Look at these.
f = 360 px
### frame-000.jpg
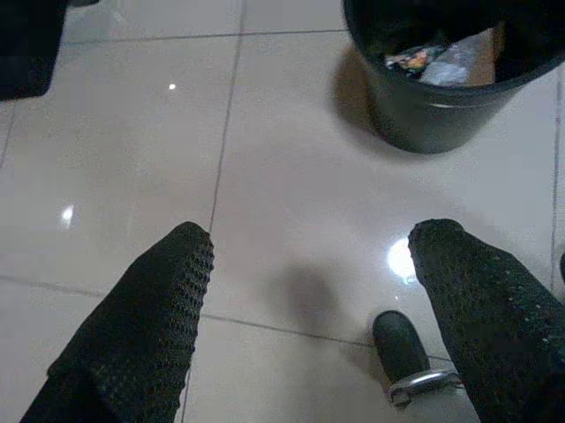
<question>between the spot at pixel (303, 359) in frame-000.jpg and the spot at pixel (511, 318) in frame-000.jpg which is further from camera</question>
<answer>spot at pixel (303, 359) in frame-000.jpg</answer>
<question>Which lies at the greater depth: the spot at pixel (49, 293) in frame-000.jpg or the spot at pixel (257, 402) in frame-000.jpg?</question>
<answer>spot at pixel (49, 293) in frame-000.jpg</answer>
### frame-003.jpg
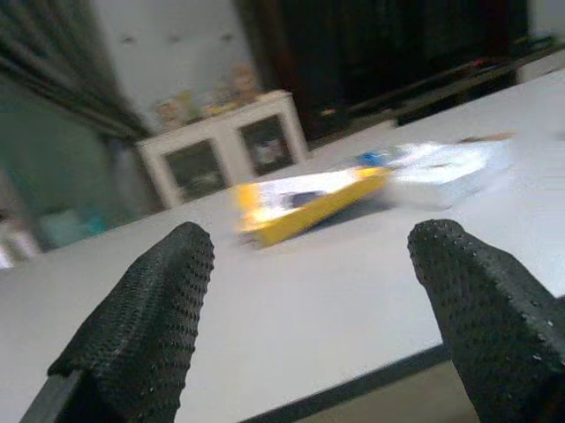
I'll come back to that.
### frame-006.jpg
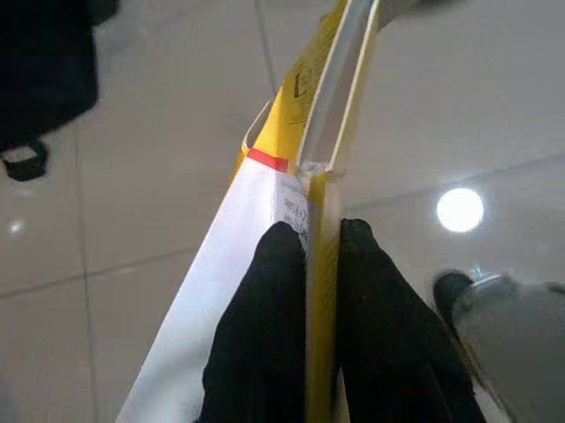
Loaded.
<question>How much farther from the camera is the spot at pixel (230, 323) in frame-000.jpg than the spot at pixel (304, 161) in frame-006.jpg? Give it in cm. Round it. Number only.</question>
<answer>53</answer>
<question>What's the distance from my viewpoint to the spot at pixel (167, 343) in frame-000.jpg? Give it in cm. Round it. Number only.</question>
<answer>7</answer>
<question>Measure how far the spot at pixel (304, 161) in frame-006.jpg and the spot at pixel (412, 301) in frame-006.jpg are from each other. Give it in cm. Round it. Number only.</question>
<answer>4</answer>
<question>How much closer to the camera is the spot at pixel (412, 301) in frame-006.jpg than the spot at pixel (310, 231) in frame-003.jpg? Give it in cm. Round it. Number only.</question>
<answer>40</answer>
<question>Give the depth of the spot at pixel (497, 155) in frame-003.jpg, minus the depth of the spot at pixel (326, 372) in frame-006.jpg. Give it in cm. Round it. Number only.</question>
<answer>37</answer>
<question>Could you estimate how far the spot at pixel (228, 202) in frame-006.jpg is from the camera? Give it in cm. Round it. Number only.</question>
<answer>14</answer>
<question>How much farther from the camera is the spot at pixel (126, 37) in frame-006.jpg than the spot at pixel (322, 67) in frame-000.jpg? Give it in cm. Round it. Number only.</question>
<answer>27</answer>
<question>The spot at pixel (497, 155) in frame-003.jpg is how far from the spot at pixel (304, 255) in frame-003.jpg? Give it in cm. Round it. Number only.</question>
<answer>27</answer>
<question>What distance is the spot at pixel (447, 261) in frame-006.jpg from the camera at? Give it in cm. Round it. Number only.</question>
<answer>58</answer>
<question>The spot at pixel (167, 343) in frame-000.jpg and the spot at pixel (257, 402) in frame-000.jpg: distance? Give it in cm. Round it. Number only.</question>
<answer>59</answer>
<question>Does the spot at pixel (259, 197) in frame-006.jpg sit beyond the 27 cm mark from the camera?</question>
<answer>no</answer>
